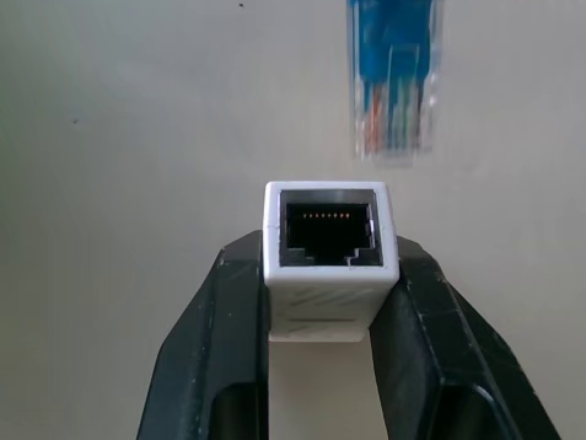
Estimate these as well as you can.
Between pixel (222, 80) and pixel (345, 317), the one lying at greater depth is pixel (222, 80).
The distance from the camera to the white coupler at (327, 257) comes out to 8 cm.
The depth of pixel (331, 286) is 8 cm.
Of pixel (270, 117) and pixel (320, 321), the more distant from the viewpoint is pixel (270, 117).
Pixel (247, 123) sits 11 cm from the camera.
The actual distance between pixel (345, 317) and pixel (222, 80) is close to 6 cm.
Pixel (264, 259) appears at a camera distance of 8 cm.
